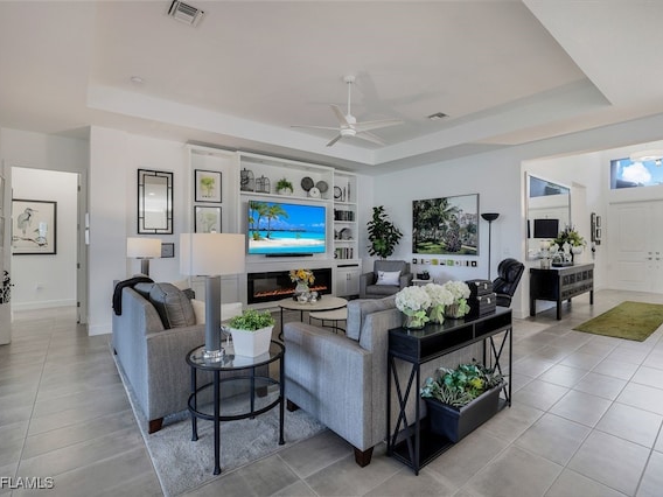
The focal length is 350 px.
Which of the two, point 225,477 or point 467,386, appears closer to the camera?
point 225,477

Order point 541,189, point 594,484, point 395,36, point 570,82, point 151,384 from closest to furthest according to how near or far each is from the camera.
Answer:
point 594,484, point 151,384, point 395,36, point 570,82, point 541,189

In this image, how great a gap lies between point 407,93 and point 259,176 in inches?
124

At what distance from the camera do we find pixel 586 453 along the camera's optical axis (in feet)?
6.74

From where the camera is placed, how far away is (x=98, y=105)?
13.6 feet

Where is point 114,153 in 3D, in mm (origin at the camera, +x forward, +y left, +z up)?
(4924, 2937, 1297)

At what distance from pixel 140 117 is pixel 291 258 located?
3.10 meters

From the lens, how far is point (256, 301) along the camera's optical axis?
19.7 feet

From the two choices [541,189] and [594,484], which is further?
[541,189]

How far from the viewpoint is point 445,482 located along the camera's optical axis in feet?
6.02

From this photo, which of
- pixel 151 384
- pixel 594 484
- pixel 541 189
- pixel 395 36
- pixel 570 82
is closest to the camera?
pixel 594 484

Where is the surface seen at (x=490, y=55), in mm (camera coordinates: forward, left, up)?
(3272, -1521, 1837)

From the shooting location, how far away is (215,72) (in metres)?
3.76

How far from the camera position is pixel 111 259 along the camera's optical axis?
495 cm

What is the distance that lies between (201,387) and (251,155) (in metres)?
4.22

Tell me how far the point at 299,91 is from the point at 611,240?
934 cm

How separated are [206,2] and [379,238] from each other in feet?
17.4

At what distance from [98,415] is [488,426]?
2.78 metres

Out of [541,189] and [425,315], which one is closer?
[425,315]

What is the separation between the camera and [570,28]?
245 cm

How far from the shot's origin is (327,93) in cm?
420

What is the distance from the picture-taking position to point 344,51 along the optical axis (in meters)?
3.27

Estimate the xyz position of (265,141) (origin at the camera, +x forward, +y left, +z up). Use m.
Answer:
(5.39, 0.99, 1.63)
